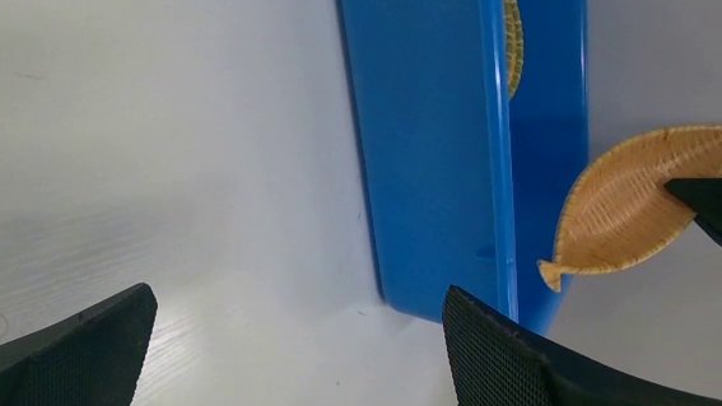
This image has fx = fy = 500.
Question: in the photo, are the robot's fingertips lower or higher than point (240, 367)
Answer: Higher.

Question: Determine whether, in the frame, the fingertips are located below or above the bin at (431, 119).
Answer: Below.

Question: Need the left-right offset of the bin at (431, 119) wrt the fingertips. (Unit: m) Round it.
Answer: Right: 0.10 m.

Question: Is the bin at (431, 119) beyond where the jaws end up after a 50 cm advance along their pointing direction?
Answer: No.

